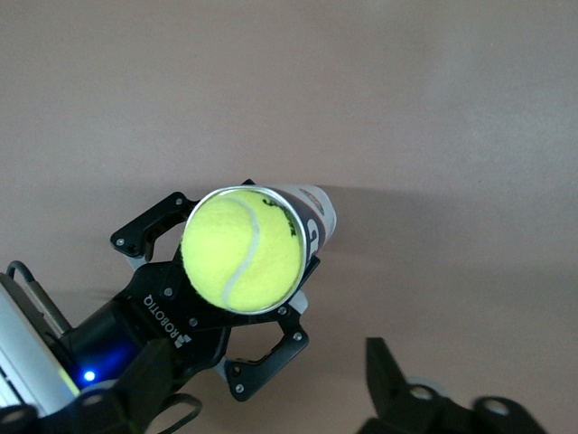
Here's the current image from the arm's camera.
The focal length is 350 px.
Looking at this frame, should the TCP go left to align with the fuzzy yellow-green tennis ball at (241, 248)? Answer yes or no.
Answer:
yes
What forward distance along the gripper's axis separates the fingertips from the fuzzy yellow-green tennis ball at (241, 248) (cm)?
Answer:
1.8 cm
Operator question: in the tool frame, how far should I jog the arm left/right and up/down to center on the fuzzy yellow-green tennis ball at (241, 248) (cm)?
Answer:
left: 1.4 cm; up: 4.3 cm
